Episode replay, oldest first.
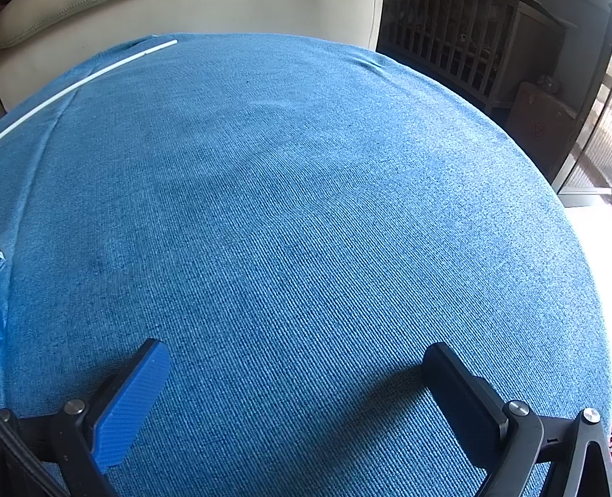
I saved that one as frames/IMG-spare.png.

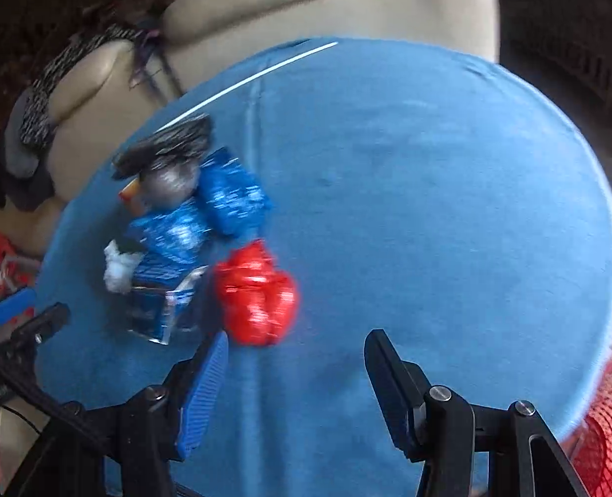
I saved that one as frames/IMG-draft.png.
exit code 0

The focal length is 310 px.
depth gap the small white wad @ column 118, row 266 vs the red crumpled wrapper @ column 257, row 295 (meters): 0.06
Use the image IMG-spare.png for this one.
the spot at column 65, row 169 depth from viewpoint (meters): 0.19
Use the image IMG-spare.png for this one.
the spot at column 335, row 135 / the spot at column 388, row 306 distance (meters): 0.14
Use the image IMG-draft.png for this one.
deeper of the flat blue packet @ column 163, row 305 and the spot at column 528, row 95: spot at column 528, row 95
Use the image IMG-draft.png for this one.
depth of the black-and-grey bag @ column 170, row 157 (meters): 0.22
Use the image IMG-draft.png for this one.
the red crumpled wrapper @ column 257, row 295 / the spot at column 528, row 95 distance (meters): 0.46
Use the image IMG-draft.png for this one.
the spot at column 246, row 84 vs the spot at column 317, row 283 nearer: spot at column 317, row 283
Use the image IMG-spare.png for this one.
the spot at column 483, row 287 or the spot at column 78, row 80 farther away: spot at column 78, row 80
